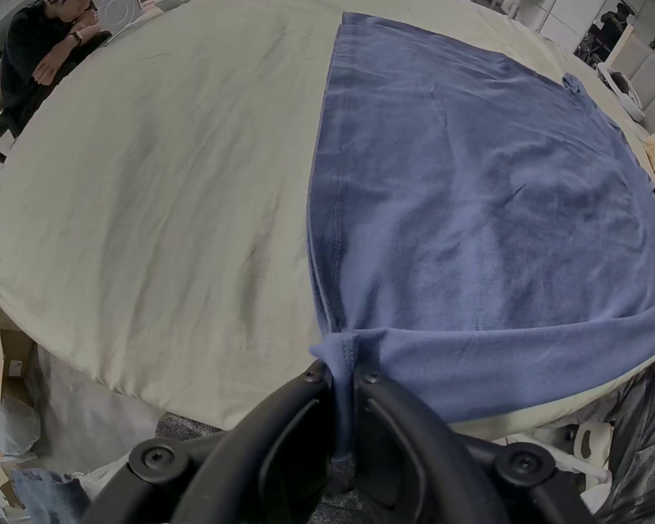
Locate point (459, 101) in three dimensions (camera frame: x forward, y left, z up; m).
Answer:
(0.184, -0.124, 0.154)

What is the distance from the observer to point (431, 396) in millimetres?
111

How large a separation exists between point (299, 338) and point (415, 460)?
8.5 cm

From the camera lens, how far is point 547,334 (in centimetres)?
11.1

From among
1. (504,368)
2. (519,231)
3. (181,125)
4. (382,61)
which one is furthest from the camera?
(382,61)

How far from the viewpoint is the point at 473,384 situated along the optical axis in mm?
109

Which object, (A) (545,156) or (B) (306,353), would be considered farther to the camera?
(A) (545,156)

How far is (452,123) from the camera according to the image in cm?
17.1

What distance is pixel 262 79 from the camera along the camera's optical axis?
18.4 cm

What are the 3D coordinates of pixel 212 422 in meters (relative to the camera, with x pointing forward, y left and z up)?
(0.111, 0.064, -0.088)

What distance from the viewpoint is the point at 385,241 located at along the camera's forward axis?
0.136m

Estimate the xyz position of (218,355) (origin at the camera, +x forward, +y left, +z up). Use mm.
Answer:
(121, 58, -50)

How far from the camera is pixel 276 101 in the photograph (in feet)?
0.564

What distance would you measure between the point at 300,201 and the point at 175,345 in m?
0.111

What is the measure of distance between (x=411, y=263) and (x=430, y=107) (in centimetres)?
14.5

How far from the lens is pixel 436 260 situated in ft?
0.443

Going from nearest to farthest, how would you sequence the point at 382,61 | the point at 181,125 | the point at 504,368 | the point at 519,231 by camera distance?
the point at 504,368, the point at 519,231, the point at 181,125, the point at 382,61

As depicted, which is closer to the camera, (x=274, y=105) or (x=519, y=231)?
(x=519, y=231)

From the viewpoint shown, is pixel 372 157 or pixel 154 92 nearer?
pixel 372 157

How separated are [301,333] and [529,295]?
5.74 inches

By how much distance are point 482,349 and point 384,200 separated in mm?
103

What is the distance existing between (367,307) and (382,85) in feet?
0.628

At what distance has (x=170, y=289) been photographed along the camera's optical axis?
0.128m
